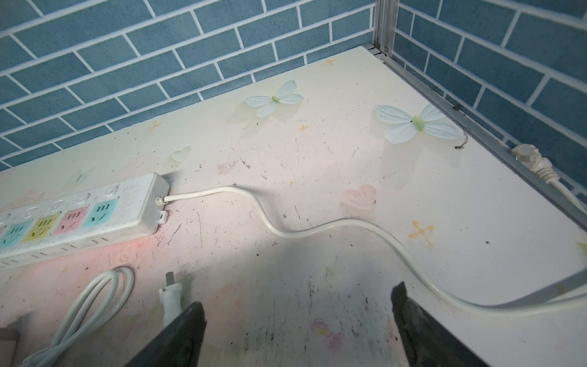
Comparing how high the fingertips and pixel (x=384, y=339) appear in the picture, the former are higher.
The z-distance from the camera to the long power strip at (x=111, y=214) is 25.3 cm.
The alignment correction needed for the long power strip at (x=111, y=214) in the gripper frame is 23.1 cm to the left and 5.0 cm down.
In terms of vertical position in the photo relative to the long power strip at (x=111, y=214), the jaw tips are further down.
